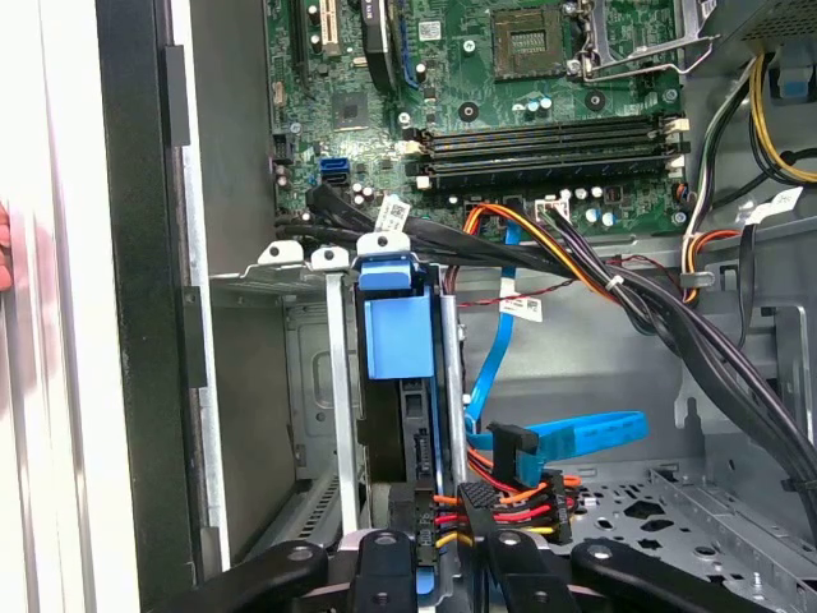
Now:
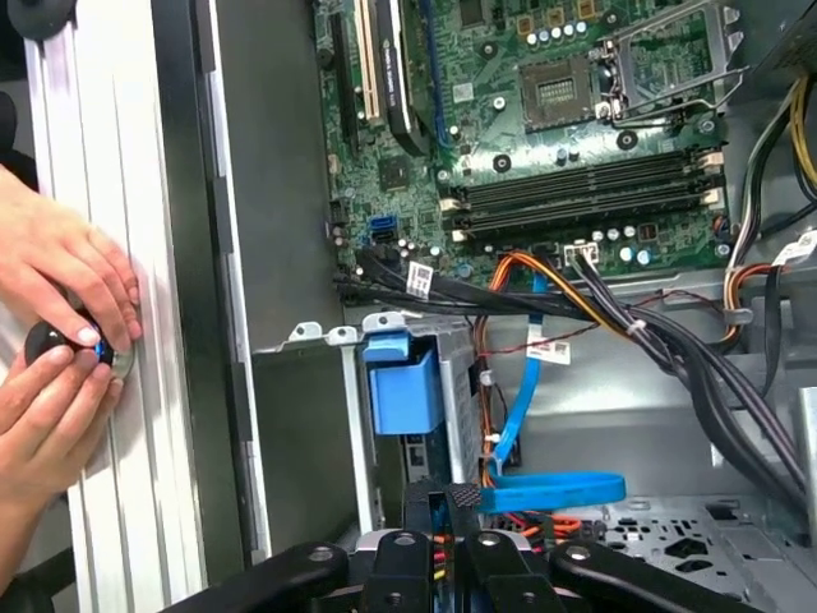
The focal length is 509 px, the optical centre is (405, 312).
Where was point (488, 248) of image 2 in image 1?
[452, 199]
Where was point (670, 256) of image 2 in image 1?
[631, 221]
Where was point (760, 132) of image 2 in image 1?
[715, 106]
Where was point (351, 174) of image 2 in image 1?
[298, 107]
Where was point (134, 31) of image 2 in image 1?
out of view
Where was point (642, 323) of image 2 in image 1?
[621, 279]
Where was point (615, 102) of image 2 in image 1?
[587, 60]
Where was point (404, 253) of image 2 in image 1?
[358, 199]
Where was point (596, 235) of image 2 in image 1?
[565, 193]
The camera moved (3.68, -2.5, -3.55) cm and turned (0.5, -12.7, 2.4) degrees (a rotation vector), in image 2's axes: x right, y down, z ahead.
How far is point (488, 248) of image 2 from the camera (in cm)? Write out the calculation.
Same point in image 1: (452, 199)
Lens distortion: small
With the camera's turn undone = (452, 199) rotated by (-0.5, 12.7, -2.4) degrees = (565, 194)
Shift in x = 565 - 488 = 77 px
Pixels from centre = 565 - 405 = 160 px
Depth = (focal length × move right - pixels from centre × move ahead) / shift = (509 × 3.68 - 160 × (-3.55)) / 77 = (1873.12 - (-568)) / 77 = 2441.12 / 77 = 31.7 cm
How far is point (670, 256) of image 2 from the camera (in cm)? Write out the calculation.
Same point in image 1: (631, 221)
Lens distortion: small
With the camera's turn undone = (631, 221) rotated by (-0.5, 12.7, -2.4) degrees = (778, 200)
Shift in x = 778 - 670 = 108 px
Pixels from centre = 778 - 405 = 373 px
Depth = (focal length × move right - pixels from centre × move ahead) / shift = (509 × 3.68 - 373 × (-3.55)) / 108 = (1873.12 - (-1324.15)) / 108 = 3197.27 / 108 = 29.6 cm
